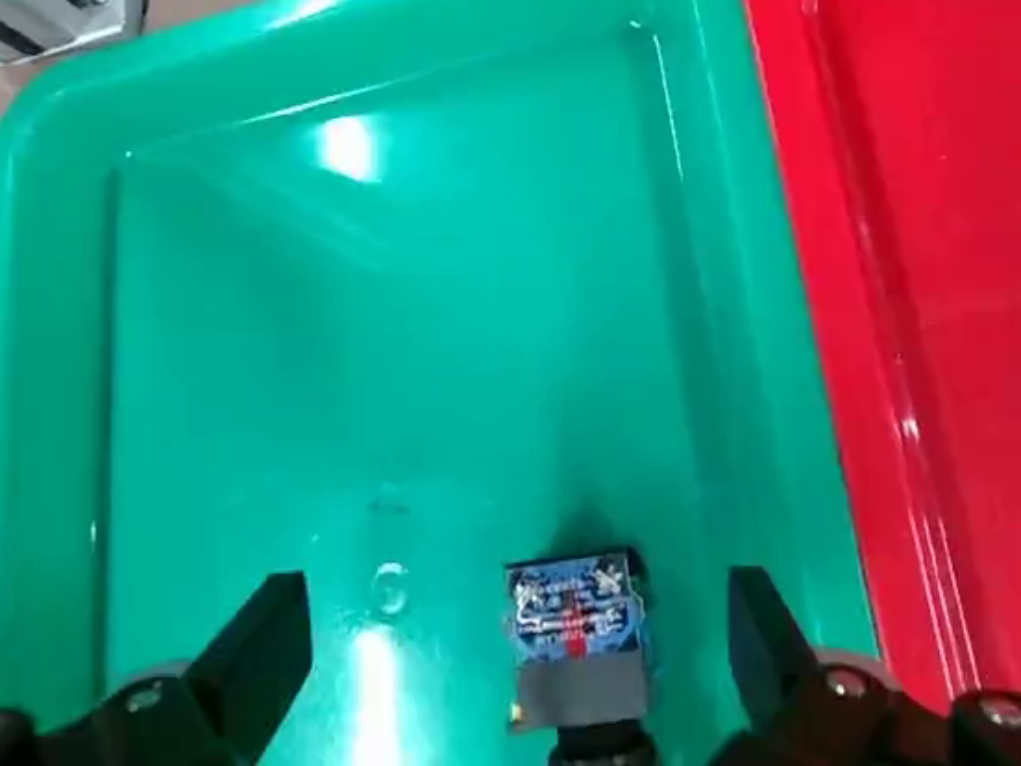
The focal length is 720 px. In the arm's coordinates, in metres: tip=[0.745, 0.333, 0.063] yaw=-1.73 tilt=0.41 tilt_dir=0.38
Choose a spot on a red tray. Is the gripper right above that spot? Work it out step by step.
Red tray: at (1007, 248)
Going straight down, the gripper lands at: (559, 563)
Offset right in the picture ≈ 0.124 m
Offset up in the picture ≈ 0.083 m
Picture right, in the arm's axes = (cos(yaw), sin(yaw)) = (cos(-1.73), sin(-1.73)) = (-0.159, -0.987)
Picture up, in the arm's axes = (-sin(yaw), cos(yaw)) = (0.987, -0.159)
Move = offset right * picture right + offset up * picture up = 0.124 * (-0.159, -0.987) + 0.083 * (0.987, -0.159) = (0.062, -0.136) m
Goal = tip + move = (0.745, 0.333) + (0.062, -0.136) = (0.807, 0.197) m
Length of the move = sqrt(0.062^2 + (-0.136)^2) = 0.149 m
Lined up (within 0.02 m)? 0.149 >= 0.02, so no
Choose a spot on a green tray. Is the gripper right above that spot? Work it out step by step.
Green tray: at (195, 343)
Going straight down, the gripper lands at: (559, 563)
Offset right in the picture ≈ -0.138 m
Offset up in the picture ≈ 0.070 m
Picture right, in the arm's axes = (cos(yaw), sin(yaw)) = (cos(-1.73), sin(-1.73)) = (-0.159, -0.987)
Picture up, in the arm's axes = (-sin(yaw), cos(yaw)) = (0.987, -0.159)
Move = offset right * picture right + offset up * picture up = -0.138 * (-0.159, -0.987) + 0.070 * (0.987, -0.159) = (0.091, 0.125) m
Goal = tip + move = (0.745, 0.333) + (0.091, 0.125) = (0.836, 0.458) m
Length of the move = sqrt(0.091^2 + 0.125^2) = 0.155 m
Lined up (within 0.02 m)? 0.155 >= 0.02, so no
